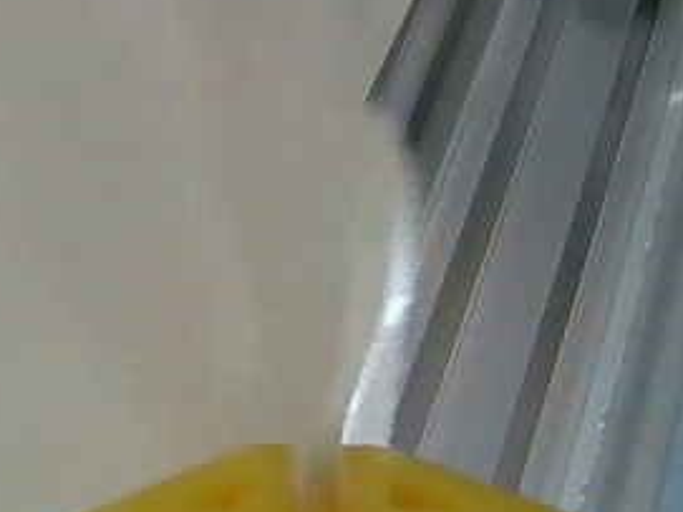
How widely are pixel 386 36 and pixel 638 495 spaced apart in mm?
122

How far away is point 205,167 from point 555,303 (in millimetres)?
94

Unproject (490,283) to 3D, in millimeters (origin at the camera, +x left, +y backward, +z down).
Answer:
(-32, -216, 5)

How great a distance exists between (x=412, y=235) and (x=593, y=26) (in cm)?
8.4

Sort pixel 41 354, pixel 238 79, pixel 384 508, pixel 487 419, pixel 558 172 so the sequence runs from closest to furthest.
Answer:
1. pixel 384 508
2. pixel 41 354
3. pixel 238 79
4. pixel 487 419
5. pixel 558 172

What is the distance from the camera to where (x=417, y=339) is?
20.2cm

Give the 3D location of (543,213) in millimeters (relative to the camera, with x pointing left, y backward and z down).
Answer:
(-46, -229, -10)

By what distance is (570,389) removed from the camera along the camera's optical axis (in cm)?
22.9

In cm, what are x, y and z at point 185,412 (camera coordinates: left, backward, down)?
(2.6, -17.0, 2.6)

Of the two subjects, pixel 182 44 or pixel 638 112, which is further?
pixel 638 112

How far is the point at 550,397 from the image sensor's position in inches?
8.91

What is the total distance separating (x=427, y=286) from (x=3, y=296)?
0.285ft

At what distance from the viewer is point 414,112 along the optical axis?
206 mm

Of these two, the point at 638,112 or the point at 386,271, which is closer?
the point at 386,271

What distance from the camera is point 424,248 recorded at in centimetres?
20.5

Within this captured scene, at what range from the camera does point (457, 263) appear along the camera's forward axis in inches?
8.31

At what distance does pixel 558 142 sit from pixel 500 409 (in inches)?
2.53

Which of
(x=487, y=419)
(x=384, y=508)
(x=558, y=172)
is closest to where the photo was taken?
(x=384, y=508)

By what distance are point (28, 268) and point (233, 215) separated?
38 mm

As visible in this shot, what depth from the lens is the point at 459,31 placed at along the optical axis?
8.53 inches

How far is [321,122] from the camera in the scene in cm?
19.1

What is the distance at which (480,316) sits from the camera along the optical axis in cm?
21.4
